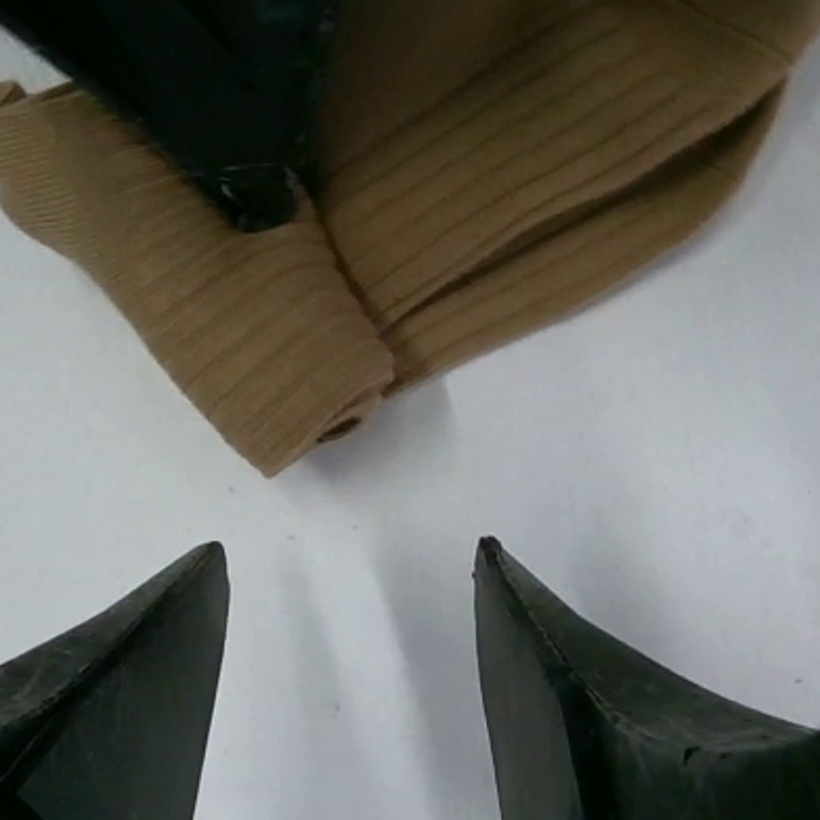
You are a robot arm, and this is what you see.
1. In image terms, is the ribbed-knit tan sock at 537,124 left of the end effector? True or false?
false
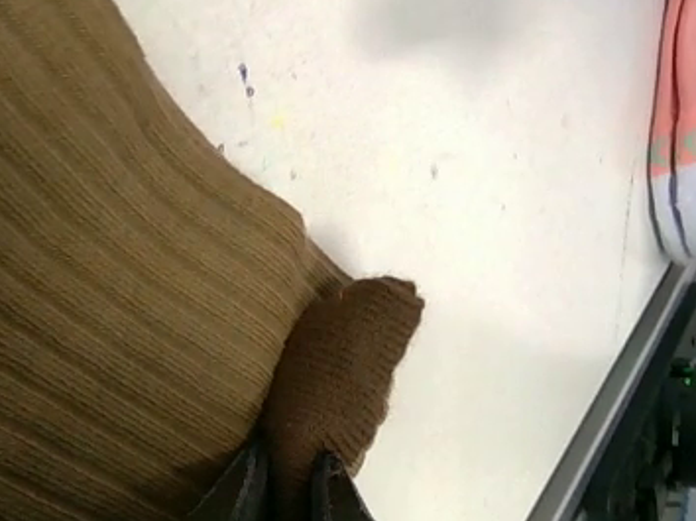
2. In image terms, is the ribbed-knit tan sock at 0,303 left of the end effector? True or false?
true
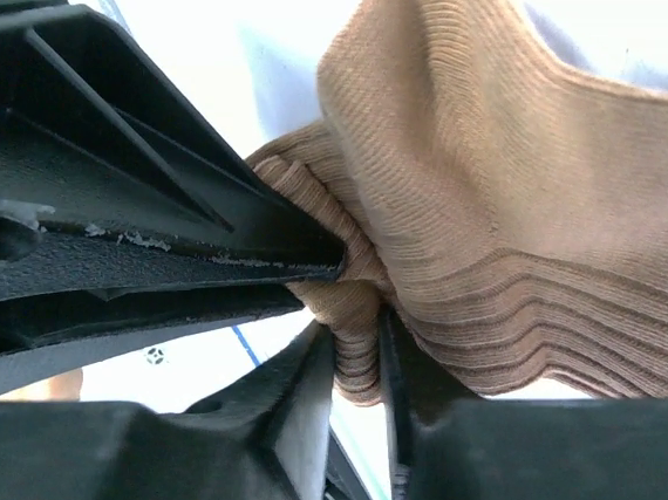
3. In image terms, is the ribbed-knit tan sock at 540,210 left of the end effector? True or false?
false
